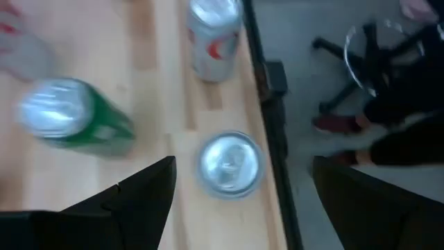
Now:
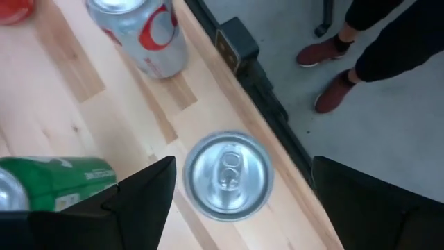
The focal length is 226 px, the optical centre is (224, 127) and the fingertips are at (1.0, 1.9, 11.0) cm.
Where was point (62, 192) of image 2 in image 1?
[107, 125]
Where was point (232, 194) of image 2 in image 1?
[227, 177]
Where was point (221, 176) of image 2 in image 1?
[225, 161]
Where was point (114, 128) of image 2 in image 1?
[150, 101]
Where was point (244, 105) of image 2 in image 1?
[256, 129]
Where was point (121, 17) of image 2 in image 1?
[205, 27]
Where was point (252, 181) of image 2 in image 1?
[245, 174]
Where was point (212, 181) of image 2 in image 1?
[218, 162]
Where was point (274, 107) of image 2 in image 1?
[279, 140]
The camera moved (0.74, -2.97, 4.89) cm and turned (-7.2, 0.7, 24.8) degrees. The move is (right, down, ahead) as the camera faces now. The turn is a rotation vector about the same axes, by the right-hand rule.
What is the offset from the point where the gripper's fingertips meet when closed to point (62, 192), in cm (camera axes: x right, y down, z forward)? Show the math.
In image 1: (107, 125)
Lens distortion: small
With the camera's turn undone = (107, 125) rotated by (7.2, -0.7, -24.8) degrees = (108, 147)
Disparity in x = 108 - 62 = 46 px
Pixels from centre = 108 - 224 = -116 px
Depth = (focal length * move right - pixels from centre * move ahead) / disparity = (226 * 0.74 - (-116) * 4.89) / 46 = (167.24 - (-567.24)) / 46 = 734.48 / 46 = 16.0 cm
Right of the camera = (x - centre x) * depth / focal length = (62 - 224) * 16.0 / 226 = -11.5 cm
Down from the camera = (y - centre y) * depth / focal length = (192 - 127) * 16.0 / 226 = 4.6 cm
From the fingertips = (right, down, depth) - fingertips = (-11.5, 4.6, 16.0) - (1.0, 1.9, 11.0) = (-12.5, 2.7, 5.0) cm
Between the fingers? no
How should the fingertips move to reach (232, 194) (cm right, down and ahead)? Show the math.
In image 1: (227, 177)
Lens distortion: small
With the camera's turn undone = (227, 177) rotated by (7.2, -0.7, -24.8) degrees = (239, 144)
Disparity in y = 144 - 194 = -50 px
Pixels from centre = 144 - 127 = 17 px
Depth = (focal length * move down - pixels from centre * move ahead) / disparity = (226 * (-2.97) - 17 * 4.89) / (-50) = (-671.22 - 83.13) / (-50) = -754.35 / (-50) = 15.1 cm
Right of the camera = (x - centre x) * depth / focal length = (232 - 224) * 15.1 / 226 = 0.5 cm
Down from the camera = (y - centre y) * depth / focal length = (194 - 127) * 15.1 / 226 = 4.5 cm
From the fingertips = (right, down, depth) - fingertips = (0.5, 4.5, 15.1) - (1.0, 1.9, 11.0) = (-0.5, 2.6, 4.1) cm
Between the fingers? no
